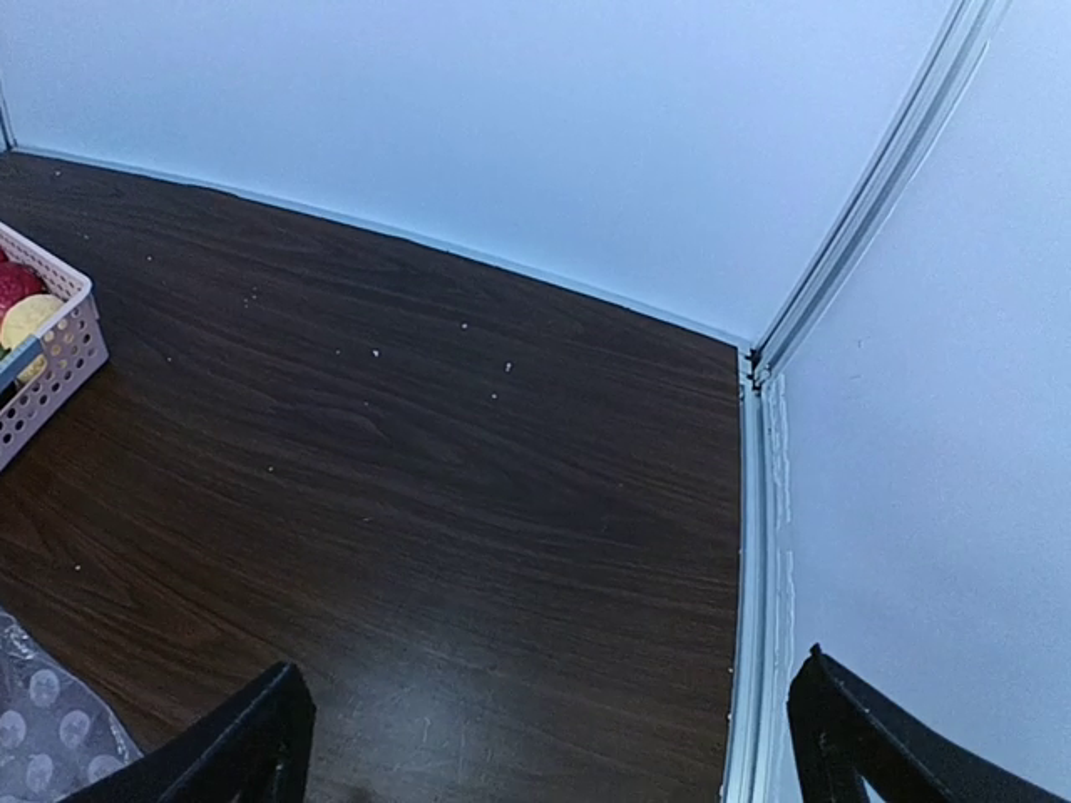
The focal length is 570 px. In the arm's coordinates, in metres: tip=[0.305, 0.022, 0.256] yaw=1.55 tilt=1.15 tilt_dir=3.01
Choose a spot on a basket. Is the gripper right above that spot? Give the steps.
Basket: pixel (69, 338)
Where the gripper would land: (452, 775)
Offset right in the picture ≈ -0.334 m
Offset up in the picture ≈ 0.235 m
Picture right, in the arm's axes = (cos(yaw), sin(yaw)) = (cos(1.55), sin(1.55)) = (0.021, 1.000)
Picture up, in the arm's axes = (-sin(yaw), cos(yaw)) = (-1.000, 0.021)
Move = offset right × picture right + offset up × picture up = -0.334 × (0.021, 1.000) + 0.235 × (-1.000, 0.021) = (-0.242, -0.329) m
Target = tip + move = (0.305, 0.022) + (-0.242, -0.329) = (0.063, -0.307) m
Length of the move = √((-0.242)² + (-0.329)²) = 0.408 m
Lined up (within 0.02 m)? 0.408 ≥ 0.02, so no
